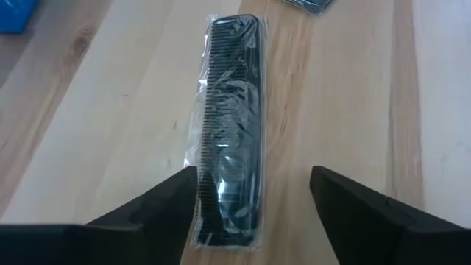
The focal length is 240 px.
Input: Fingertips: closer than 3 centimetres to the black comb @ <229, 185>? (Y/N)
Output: Y
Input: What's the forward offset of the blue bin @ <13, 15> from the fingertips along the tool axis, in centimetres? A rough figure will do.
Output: 7 centimetres
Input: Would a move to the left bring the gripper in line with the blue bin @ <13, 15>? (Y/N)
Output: Y
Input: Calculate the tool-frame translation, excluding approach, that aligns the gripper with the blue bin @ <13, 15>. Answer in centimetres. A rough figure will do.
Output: 15 centimetres to the left and 8 centimetres up
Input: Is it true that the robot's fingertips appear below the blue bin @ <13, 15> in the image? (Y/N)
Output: Y
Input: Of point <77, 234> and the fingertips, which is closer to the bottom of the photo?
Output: point <77, 234>
